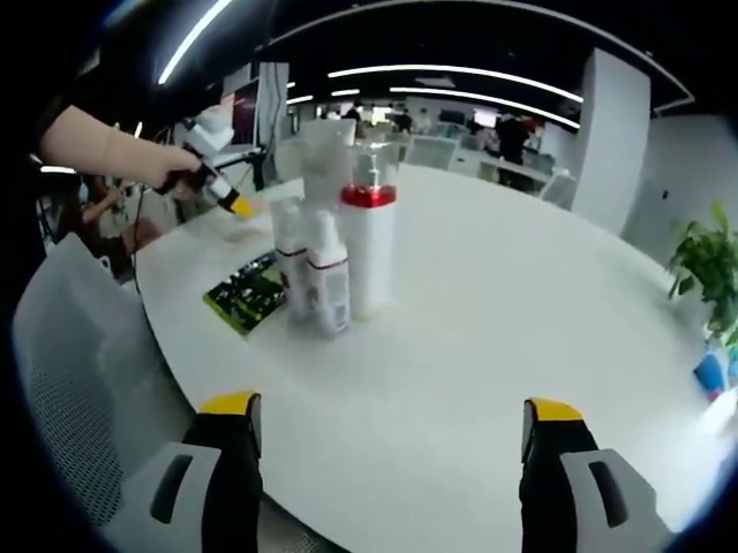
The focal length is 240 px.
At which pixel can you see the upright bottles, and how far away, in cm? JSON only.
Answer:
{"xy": [340, 248], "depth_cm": 17.8}

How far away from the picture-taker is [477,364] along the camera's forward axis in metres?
0.21

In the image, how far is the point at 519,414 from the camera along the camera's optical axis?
165mm

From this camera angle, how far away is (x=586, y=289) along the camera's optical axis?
0.32m

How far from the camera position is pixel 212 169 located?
0.26m

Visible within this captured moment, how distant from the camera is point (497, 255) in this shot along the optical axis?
386mm

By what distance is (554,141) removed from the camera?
2905mm

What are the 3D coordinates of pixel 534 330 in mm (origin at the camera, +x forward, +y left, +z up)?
(246, -180, -52)

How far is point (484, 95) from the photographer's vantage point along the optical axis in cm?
320.8

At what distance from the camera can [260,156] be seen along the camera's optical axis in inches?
24.51

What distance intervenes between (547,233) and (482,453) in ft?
1.90

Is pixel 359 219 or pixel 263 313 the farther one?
pixel 263 313

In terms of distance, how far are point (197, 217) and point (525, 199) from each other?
1086 millimetres

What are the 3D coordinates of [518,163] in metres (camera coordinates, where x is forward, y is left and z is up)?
(2.533, -1.771, 1.613)

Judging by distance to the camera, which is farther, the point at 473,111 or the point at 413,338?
the point at 473,111

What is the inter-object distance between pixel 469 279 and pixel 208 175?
40.7 cm

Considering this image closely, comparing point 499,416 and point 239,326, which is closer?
point 499,416

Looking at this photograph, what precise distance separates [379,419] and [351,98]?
205.04 inches
